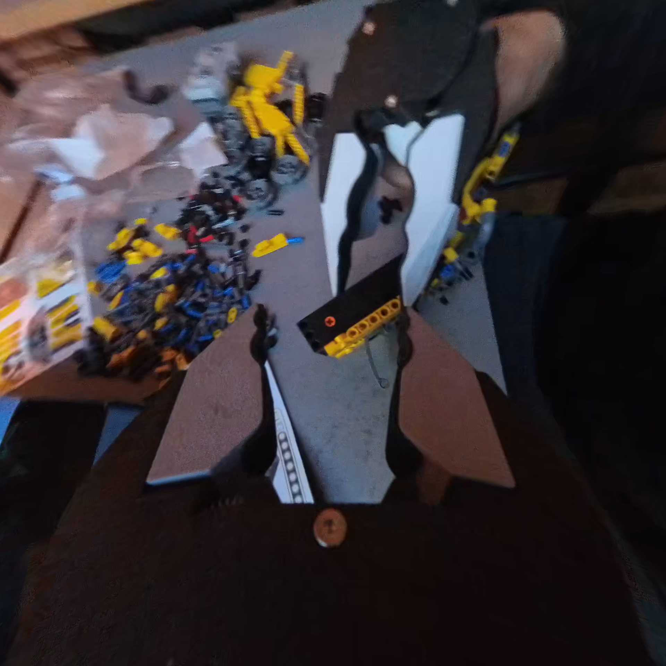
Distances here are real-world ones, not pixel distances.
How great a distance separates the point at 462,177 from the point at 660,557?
34.3cm

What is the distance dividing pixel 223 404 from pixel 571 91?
13.39 inches

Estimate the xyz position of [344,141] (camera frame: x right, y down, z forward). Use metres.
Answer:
(0.007, -0.118, 0.172)

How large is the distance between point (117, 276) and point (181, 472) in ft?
1.139

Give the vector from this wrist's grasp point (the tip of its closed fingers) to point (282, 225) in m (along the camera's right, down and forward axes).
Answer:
(-0.055, -0.103, 0.155)

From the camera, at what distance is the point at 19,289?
34.9cm

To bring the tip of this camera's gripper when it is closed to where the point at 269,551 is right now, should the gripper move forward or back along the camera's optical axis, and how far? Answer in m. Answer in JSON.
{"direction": "back", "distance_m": 0.105}

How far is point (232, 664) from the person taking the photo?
3.7 cm

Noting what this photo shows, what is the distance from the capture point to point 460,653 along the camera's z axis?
0.038 m

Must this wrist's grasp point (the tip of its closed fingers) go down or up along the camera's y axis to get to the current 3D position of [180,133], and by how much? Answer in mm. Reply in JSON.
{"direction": "up", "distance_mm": 269}

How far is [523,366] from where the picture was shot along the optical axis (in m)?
0.293

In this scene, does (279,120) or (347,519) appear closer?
(347,519)

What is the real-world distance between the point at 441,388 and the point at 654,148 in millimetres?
429

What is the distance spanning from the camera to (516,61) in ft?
0.520

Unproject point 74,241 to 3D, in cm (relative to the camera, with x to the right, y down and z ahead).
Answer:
(-33.2, -11.7, 35.9)

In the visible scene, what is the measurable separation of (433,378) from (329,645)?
0.065 metres

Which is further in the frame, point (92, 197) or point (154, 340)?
point (92, 197)

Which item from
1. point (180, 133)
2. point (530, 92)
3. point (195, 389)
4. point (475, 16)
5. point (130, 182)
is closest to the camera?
point (195, 389)

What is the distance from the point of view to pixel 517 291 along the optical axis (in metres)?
0.319

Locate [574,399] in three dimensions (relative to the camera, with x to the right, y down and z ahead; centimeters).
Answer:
(21.8, 5.9, 25.2)

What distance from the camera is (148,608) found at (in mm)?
41

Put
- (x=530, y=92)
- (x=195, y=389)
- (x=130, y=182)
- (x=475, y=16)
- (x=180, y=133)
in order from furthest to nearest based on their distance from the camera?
(x=180, y=133), (x=130, y=182), (x=530, y=92), (x=475, y=16), (x=195, y=389)

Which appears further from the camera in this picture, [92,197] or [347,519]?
[92,197]

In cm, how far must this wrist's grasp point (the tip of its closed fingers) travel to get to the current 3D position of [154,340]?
21.5

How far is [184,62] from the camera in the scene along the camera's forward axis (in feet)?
1.514

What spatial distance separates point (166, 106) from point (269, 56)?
6.84 inches

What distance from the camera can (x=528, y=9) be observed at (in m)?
0.171
